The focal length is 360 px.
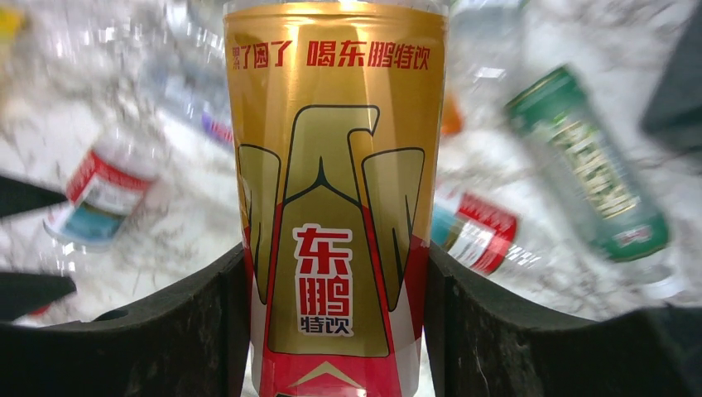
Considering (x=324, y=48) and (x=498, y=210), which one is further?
(x=498, y=210)

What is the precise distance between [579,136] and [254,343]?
306mm

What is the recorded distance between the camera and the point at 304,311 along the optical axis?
0.103 meters

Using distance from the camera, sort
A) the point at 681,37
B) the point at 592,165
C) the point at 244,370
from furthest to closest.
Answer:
the point at 681,37 > the point at 592,165 > the point at 244,370

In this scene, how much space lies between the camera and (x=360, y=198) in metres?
0.097

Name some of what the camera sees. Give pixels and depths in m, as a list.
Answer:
- gold bottle (335, 190): 0.096 m

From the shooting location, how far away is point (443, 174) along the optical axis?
1.214 ft

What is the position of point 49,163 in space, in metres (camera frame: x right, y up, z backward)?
(-0.355, 0.044, -0.413)

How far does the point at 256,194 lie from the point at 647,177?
1.329ft

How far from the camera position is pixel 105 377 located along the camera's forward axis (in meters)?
0.055

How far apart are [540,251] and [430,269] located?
29.3 centimetres

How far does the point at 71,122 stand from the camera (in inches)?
16.20

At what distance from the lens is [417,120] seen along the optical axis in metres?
0.097

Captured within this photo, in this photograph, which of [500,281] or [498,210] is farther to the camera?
[500,281]

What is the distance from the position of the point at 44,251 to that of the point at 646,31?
69.3cm

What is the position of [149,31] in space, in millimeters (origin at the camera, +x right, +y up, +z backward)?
(-232, 193, -403)

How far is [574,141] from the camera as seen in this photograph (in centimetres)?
30.1

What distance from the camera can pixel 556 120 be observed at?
30.3cm
